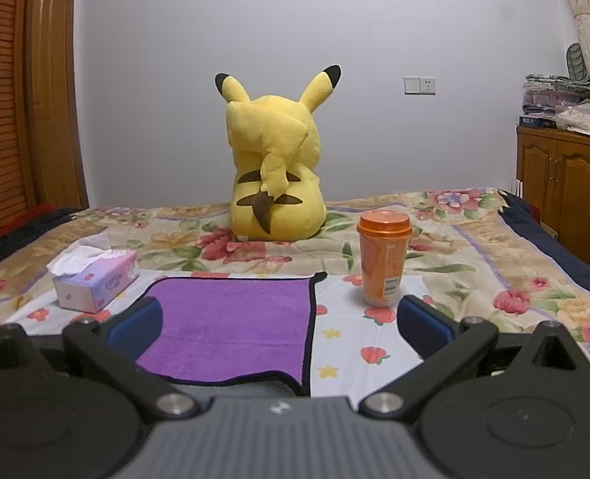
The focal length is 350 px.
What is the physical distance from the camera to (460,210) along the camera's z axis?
0.985 m

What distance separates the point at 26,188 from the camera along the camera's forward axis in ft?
2.939

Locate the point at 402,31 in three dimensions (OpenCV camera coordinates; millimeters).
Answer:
(567, -1063, 1554)

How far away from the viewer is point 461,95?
163.4 centimetres

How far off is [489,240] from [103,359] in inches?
34.79

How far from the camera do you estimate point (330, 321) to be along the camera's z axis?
502mm

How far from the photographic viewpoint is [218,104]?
69.24 inches

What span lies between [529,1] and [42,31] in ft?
9.163

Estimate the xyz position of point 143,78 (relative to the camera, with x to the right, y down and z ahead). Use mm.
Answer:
(-850, -897, 1725)

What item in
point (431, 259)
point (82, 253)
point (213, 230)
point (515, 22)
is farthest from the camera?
point (515, 22)

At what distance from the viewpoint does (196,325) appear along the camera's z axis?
48.6cm

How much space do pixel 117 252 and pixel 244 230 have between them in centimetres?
32.6

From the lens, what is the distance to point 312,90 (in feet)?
2.926

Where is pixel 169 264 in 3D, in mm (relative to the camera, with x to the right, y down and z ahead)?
(-282, 58, 770)

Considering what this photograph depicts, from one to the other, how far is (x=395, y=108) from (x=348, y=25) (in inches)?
19.82

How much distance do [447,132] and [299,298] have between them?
1.549 metres

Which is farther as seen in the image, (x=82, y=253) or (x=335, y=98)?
(x=335, y=98)

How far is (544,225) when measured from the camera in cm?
145.4

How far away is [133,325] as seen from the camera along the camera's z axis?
10.4 centimetres

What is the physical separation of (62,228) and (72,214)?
157 mm

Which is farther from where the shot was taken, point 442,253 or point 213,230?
point 213,230

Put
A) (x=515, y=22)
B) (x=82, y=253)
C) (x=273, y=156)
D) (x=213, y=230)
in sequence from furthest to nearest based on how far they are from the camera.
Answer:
(x=515, y=22)
(x=213, y=230)
(x=273, y=156)
(x=82, y=253)

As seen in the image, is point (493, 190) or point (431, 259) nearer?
point (431, 259)
